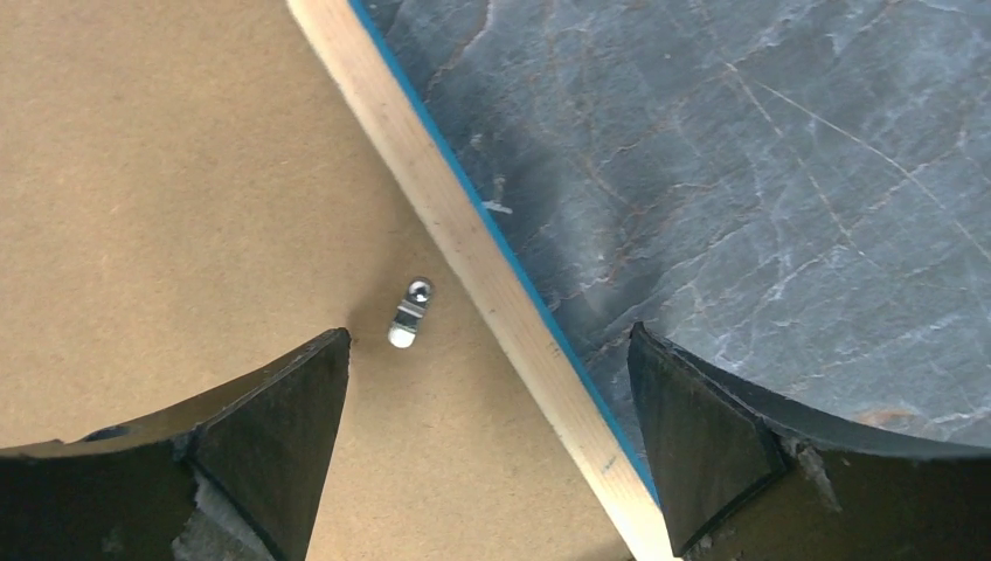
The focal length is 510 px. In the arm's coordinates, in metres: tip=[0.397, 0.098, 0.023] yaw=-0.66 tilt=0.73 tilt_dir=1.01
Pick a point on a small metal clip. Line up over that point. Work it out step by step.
Small metal clip: pixel (417, 295)
Where the gripper would land: (489, 333)
Error right in the picture ≈ -0.024 m
Error up in the picture ≈ 0.011 m
Picture right, in the arm's axes = (cos(yaw), sin(yaw)) = (cos(-0.66), sin(-0.66)) = (0.790, -0.613)
Picture up, in the arm's axes = (-sin(yaw), cos(yaw)) = (0.613, 0.790)
Move = error right · picture right + error up · picture up = -0.024 · (0.790, -0.613) + 0.011 · (0.613, 0.790) = (-0.012, 0.023) m
Target = tip + move = (0.397, 0.098) + (-0.012, 0.023) = (0.385, 0.121) m
Distance to move = √((-0.012)² + 0.023²) = 0.026 m
Lined up before moving (within 0.02 m)? 0.026 ≥ 0.02, so no
